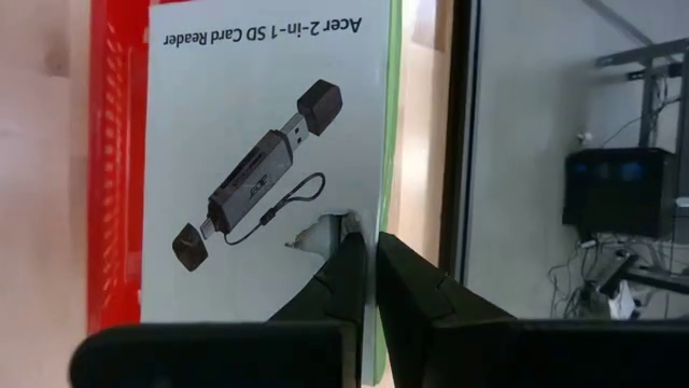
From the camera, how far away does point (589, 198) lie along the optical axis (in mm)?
2031

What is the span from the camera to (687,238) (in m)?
2.070

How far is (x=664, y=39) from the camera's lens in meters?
2.714

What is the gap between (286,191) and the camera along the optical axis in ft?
0.369

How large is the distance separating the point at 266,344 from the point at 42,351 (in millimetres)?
203

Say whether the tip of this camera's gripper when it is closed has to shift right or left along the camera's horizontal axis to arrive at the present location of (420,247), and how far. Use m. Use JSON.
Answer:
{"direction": "right", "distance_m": 0.059}

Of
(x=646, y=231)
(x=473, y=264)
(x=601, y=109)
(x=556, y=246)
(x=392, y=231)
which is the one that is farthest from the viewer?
(x=601, y=109)

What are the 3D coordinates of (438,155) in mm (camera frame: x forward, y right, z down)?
(318, 87, -33)

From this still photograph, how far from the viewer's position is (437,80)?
310 millimetres

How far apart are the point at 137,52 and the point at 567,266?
2.578 meters

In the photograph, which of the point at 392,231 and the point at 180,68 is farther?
the point at 392,231

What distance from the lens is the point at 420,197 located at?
0.309 metres

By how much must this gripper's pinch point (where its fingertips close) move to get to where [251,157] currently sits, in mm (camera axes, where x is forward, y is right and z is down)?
(6, -41, -30)

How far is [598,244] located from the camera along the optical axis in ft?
7.809

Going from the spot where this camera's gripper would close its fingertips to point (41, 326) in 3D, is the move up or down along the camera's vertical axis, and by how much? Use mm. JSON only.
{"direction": "down", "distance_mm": 47}

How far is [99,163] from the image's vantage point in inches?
6.94

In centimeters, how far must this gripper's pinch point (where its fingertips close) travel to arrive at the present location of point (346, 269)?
3.2

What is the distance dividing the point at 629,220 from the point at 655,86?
3.448ft

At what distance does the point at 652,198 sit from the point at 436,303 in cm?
238.1

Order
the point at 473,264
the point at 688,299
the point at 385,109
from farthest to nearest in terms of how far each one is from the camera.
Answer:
the point at 688,299, the point at 473,264, the point at 385,109

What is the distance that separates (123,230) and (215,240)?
9.8 centimetres

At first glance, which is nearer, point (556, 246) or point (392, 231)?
point (392, 231)

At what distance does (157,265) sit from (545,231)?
2255mm

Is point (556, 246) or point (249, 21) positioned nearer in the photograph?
point (249, 21)

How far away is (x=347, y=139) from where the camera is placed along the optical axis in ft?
0.353

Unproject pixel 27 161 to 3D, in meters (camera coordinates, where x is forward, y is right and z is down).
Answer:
(0.161, -0.146, -0.014)

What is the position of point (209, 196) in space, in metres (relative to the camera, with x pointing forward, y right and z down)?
(0.119, -0.045, 0.002)
